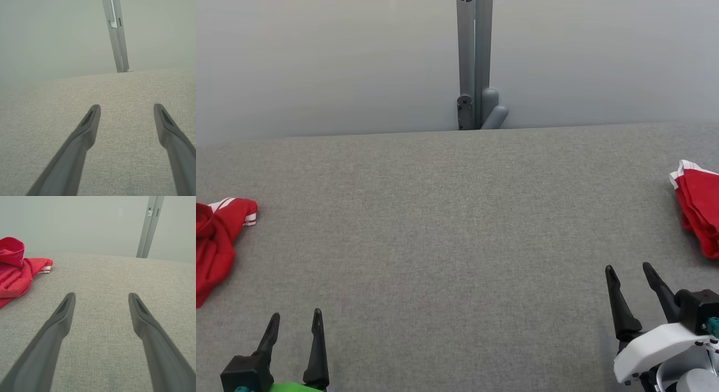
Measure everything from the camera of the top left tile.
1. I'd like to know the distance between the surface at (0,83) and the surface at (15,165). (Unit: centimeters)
99.0 cm.
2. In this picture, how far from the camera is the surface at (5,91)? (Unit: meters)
0.515 m.
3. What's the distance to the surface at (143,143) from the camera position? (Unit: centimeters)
18.7 cm.
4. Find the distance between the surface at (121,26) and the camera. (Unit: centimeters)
59.0 cm.
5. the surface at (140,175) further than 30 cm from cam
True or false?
False.
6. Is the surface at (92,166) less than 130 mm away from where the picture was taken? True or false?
False.
